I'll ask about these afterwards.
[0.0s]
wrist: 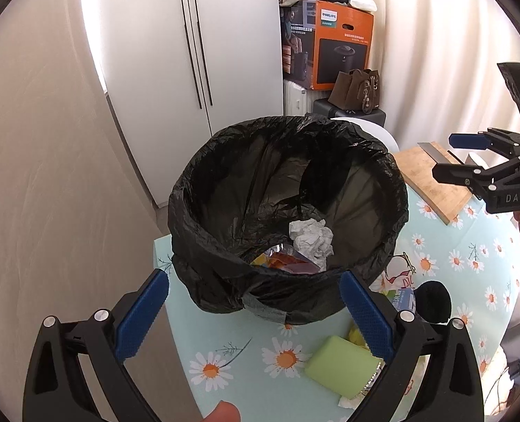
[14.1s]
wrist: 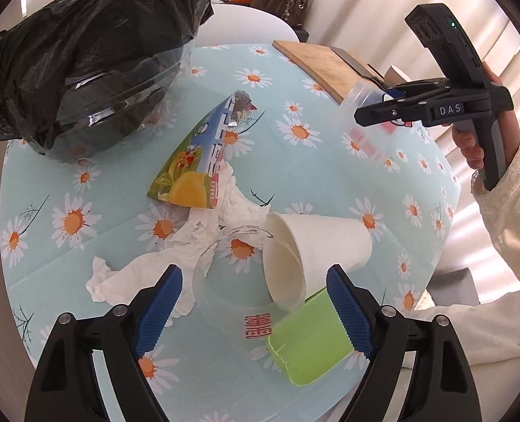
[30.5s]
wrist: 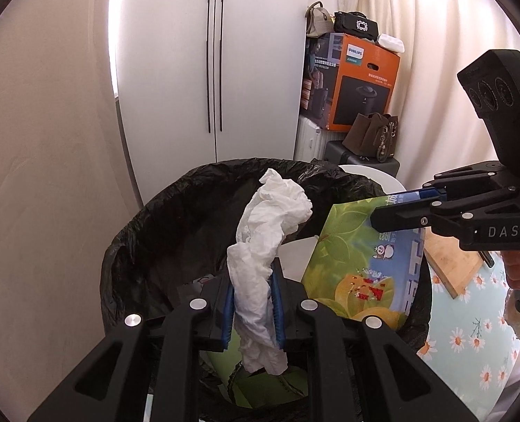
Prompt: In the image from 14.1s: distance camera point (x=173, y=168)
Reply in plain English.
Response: 16.9 cm or so.

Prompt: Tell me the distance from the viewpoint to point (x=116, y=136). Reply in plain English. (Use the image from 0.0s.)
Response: 82.1 cm from the camera.

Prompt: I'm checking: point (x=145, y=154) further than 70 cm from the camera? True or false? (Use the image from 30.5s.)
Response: True.

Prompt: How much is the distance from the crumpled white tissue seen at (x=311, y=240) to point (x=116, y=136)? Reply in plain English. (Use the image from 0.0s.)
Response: They're about 101.5 cm apart.

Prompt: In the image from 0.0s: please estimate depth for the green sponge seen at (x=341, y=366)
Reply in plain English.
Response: The depth is 18.4 cm.

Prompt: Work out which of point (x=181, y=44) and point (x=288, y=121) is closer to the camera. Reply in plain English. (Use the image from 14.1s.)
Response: The closer one is point (x=181, y=44).

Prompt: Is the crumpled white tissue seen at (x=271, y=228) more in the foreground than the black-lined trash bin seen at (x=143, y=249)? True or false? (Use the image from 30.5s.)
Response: True.

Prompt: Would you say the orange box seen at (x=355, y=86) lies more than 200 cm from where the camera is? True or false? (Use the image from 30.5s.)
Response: False.

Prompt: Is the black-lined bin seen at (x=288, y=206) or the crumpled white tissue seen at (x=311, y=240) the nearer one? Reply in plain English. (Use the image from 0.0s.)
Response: That would be the crumpled white tissue.

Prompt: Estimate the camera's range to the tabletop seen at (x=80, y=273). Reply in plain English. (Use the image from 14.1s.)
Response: 13.9 cm, roughly.

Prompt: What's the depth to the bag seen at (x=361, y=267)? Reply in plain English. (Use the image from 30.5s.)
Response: Close to 13.1 cm.

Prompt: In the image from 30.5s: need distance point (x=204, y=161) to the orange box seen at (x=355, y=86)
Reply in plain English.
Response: They're about 90.7 cm apart.

